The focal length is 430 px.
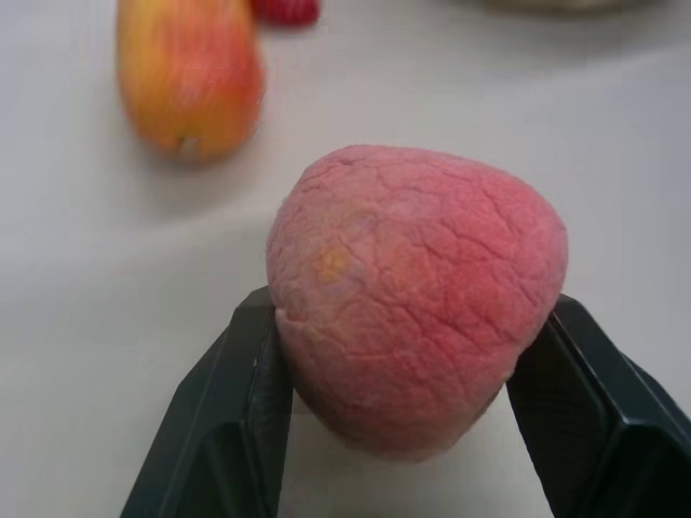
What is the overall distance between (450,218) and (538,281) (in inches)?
0.64

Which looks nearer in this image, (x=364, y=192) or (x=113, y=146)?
(x=364, y=192)

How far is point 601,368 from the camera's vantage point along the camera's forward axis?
0.210 feet

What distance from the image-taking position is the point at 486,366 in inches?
2.42

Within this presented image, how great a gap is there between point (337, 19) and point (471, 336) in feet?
0.675

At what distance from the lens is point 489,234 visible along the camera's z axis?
0.212 ft

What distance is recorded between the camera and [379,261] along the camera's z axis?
0.063 m

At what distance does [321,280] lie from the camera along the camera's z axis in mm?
65

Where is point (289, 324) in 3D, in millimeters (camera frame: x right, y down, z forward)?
(-9, 10, 68)

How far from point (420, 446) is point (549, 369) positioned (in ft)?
0.086

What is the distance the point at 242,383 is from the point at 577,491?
0.177ft

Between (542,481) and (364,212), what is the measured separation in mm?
56

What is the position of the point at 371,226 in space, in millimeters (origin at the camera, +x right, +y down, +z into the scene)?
(4, -5, 67)

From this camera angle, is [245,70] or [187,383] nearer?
[187,383]

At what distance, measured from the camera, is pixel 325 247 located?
0.221ft

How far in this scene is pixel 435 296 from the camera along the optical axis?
6.1 cm

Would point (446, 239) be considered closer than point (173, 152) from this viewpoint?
Yes

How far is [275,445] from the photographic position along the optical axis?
0.070m

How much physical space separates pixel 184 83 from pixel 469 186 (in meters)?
0.109

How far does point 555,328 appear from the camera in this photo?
0.073 m

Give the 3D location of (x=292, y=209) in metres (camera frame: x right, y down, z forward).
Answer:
(-0.010, -0.009, 0.078)
